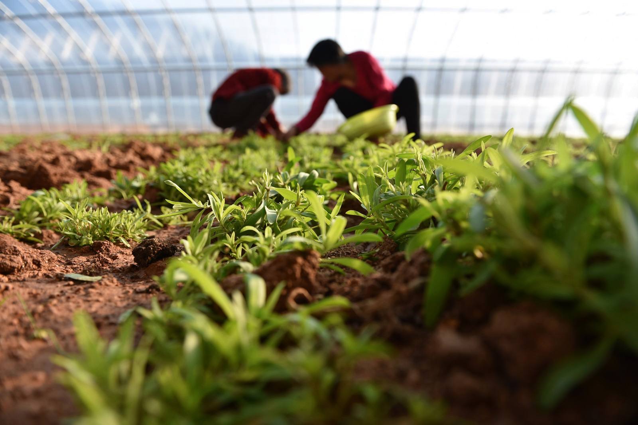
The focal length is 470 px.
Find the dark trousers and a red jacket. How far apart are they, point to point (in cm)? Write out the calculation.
Dark trousers: pixel (398, 99), depth: about 356.5 cm
Red jacket: pixel (363, 87), depth: about 381.4 cm
Difference across the image: about 28.9 cm
Depth difference = 381.4 - 356.5 = 24.9 cm
Distance = sqrt(difference across the image^2 + depth difference^2) = sqrt(28.9^2 + 24.9^2) = 38.1 cm
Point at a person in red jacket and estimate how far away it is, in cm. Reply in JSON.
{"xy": [357, 88], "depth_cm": 388.0}
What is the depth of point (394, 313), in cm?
111.8
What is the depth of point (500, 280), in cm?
106.0
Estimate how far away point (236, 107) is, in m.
4.357
